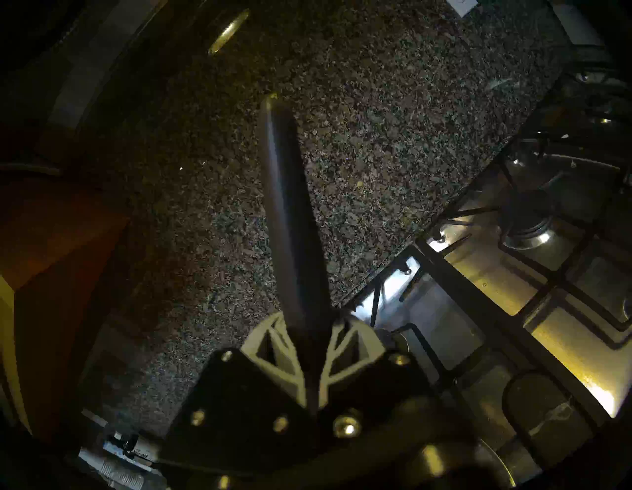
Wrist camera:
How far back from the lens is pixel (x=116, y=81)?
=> 12.4 in.
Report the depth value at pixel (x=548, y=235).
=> 10.3 in.
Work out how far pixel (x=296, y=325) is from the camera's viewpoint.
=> 3.8 in.
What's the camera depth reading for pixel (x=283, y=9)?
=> 13.1 in.
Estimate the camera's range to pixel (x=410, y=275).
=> 15.6 in.
